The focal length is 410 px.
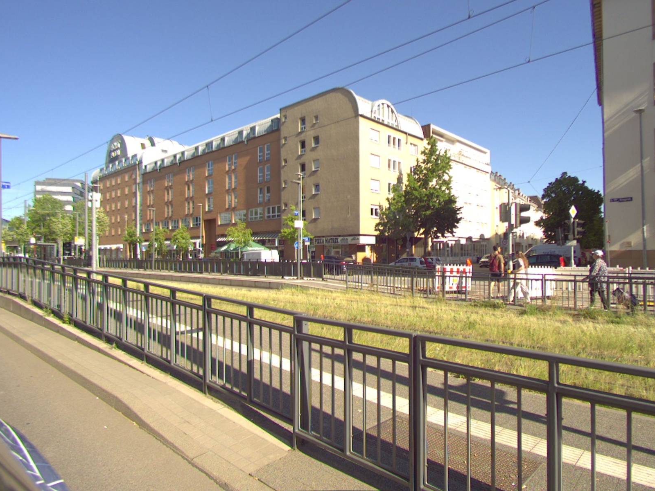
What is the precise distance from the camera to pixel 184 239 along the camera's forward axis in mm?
57968

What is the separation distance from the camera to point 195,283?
21928 mm

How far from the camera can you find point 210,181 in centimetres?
6568

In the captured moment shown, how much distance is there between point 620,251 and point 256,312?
19237 millimetres

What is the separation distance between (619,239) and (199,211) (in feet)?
194

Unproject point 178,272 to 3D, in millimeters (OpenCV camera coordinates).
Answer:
(-10211, 1806, 28534)

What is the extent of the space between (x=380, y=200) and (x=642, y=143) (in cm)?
2766

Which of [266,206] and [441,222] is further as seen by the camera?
[266,206]

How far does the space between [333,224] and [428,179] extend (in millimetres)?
11349

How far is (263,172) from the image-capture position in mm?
55576

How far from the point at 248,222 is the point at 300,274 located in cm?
3990

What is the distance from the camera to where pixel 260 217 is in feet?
184

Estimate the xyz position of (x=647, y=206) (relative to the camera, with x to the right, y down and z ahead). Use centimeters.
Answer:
(1561, -186, 1928)

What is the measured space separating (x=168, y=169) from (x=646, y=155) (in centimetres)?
7211

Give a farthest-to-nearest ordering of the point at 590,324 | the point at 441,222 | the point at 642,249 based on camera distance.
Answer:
the point at 441,222 → the point at 642,249 → the point at 590,324

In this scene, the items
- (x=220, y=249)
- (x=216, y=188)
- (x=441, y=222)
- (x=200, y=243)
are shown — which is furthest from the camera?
(x=200, y=243)

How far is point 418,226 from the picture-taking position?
43.6m

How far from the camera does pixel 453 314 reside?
9366 mm

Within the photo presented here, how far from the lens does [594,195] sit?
4896cm

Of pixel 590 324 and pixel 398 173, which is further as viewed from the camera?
pixel 398 173

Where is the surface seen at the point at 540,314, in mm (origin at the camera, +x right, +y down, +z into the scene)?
(5220, 1661, 9805)

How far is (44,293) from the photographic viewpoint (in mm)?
8424

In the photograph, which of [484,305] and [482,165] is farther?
[482,165]
